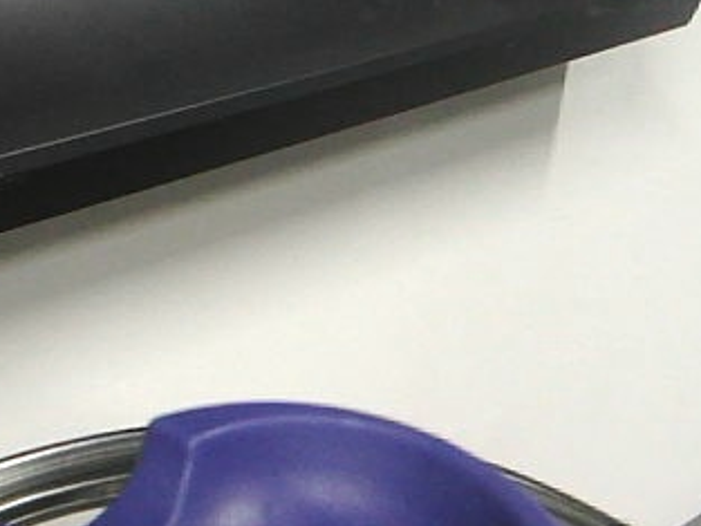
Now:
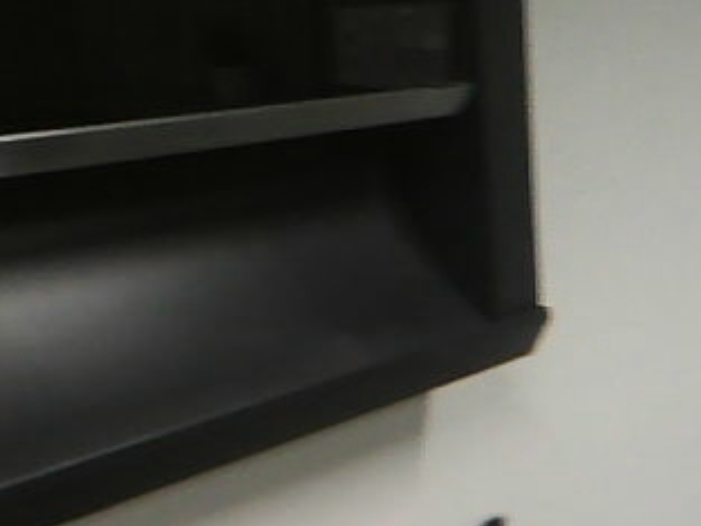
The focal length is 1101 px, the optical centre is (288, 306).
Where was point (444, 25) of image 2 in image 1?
out of view
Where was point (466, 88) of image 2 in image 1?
out of view
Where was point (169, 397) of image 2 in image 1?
[294, 50]
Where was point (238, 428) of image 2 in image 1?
[370, 88]
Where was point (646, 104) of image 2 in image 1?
out of view
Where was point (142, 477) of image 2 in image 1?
[268, 137]
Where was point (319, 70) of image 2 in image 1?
out of view
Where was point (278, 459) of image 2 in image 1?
[402, 150]
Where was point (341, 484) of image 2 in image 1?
[467, 180]
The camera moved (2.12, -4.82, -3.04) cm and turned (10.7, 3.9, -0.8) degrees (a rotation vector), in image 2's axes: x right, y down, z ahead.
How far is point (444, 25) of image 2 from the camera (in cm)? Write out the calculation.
Match in image 1: out of view, so can't triangulate
Estimated depth ≈ 46.4 cm
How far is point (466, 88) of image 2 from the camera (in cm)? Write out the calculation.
Match in image 1: out of view, so can't triangulate
Estimated depth ≈ 46.2 cm
